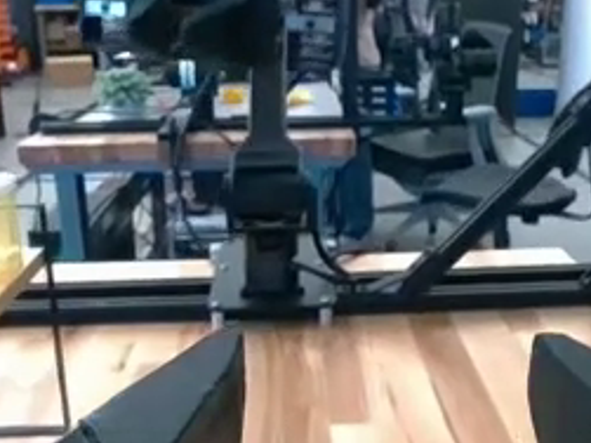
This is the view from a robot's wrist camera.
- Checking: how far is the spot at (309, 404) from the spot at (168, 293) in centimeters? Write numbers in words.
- twenty-six centimetres
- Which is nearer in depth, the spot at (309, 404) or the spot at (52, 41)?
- the spot at (309, 404)
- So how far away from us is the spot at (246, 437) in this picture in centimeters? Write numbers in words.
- fifty-six centimetres
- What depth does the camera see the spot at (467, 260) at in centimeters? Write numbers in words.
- eighty-seven centimetres
